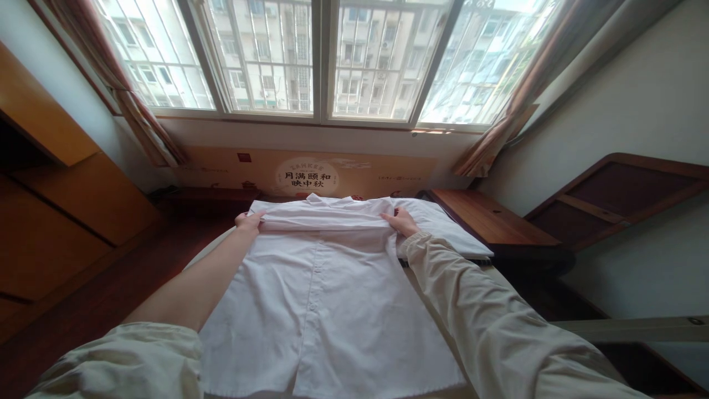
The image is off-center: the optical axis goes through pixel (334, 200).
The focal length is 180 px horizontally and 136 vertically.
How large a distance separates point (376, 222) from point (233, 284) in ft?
1.37

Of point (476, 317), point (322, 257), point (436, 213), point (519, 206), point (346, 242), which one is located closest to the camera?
point (476, 317)

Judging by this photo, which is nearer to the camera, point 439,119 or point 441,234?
point 441,234

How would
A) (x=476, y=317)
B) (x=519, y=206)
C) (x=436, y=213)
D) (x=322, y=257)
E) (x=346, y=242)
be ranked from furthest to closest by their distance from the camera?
1. (x=519, y=206)
2. (x=436, y=213)
3. (x=346, y=242)
4. (x=322, y=257)
5. (x=476, y=317)

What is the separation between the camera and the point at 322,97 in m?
1.15

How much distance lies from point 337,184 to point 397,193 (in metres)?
0.59

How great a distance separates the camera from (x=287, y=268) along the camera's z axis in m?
0.44

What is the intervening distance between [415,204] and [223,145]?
1442mm

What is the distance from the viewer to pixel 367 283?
0.41 m

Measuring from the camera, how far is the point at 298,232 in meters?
0.55

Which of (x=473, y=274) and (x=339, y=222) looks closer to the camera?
(x=473, y=274)

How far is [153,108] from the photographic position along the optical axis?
1186 mm

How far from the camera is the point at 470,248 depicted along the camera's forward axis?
17.74 inches

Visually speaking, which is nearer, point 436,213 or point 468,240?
point 468,240

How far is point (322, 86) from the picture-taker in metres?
1.11

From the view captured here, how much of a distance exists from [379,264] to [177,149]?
169.1cm

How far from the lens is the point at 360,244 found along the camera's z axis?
510mm

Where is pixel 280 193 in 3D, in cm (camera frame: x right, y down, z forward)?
(-52.2, -8.5, 170.3)

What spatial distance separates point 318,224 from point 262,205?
213 mm

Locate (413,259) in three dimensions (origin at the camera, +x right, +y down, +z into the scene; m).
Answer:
(0.178, 0.178, 0.393)

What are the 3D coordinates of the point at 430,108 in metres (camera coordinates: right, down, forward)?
(0.680, -0.849, 1.239)

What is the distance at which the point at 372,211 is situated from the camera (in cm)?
62.3

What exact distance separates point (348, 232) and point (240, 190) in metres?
1.47
